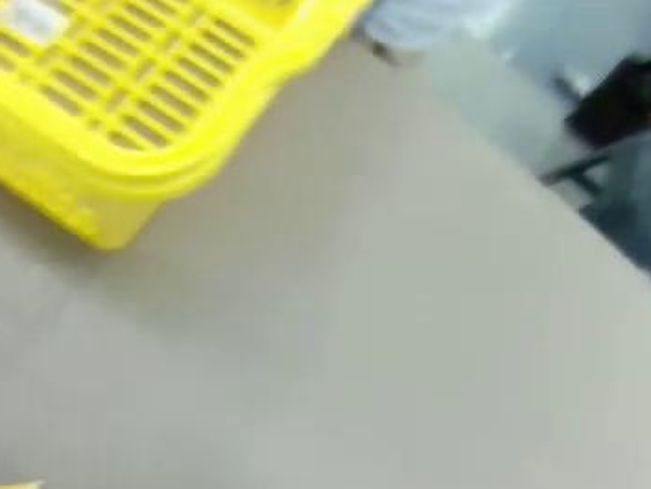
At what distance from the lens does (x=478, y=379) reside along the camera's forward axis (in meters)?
0.412

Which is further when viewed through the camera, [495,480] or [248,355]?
[495,480]

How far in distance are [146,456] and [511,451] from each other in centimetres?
22.7

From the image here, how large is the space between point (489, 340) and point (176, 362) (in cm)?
20.0

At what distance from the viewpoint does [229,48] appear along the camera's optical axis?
421 millimetres

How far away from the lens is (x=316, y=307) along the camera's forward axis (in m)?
0.390

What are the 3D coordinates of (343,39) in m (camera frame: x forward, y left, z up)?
(0.454, -0.014, 0.143)

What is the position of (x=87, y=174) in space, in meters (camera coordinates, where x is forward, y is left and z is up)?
(0.179, 0.066, 0.020)

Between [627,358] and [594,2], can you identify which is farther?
[594,2]

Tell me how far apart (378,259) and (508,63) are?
61.72 inches

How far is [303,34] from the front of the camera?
20.8cm

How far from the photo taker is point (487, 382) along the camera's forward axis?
16.25 inches

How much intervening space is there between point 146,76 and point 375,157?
15.3 cm

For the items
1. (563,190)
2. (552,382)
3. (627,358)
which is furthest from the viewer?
(563,190)

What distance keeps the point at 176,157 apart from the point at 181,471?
21.6 centimetres

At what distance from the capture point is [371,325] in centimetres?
39.7

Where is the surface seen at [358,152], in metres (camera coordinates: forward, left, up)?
(0.430, -0.022, 0.059)

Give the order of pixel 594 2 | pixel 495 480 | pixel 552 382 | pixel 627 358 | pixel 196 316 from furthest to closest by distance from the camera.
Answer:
pixel 594 2, pixel 627 358, pixel 552 382, pixel 495 480, pixel 196 316

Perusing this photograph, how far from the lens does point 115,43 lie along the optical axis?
396 mm

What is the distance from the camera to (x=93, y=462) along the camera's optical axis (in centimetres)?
32.3

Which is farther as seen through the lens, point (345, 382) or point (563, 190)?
point (563, 190)

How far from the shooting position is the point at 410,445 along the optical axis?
38.4cm

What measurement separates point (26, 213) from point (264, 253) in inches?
5.46
